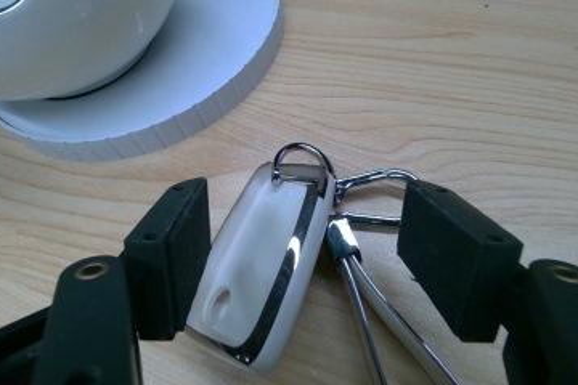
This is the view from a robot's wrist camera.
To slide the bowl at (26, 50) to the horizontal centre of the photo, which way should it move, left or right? right
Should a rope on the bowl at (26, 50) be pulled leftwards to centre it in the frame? no
